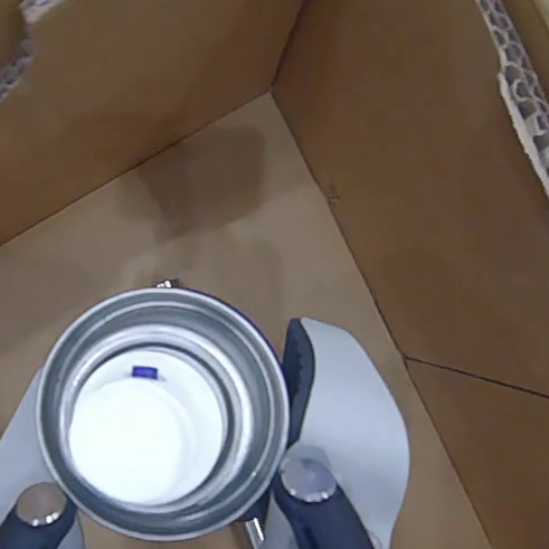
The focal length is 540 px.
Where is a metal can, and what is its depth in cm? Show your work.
Position in the image: (160, 413)
Edges: (162, 286), (162, 539)
Apparent size = 539 − 286 = 253 px
Physical size ≈ 4.3 cm
Depth = focal length × physical size ÷ apparent size = 540 × 4.3 ÷ 253 = 9.2 cm
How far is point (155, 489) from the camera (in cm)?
8.9
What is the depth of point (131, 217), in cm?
26.5
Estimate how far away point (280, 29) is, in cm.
19.0
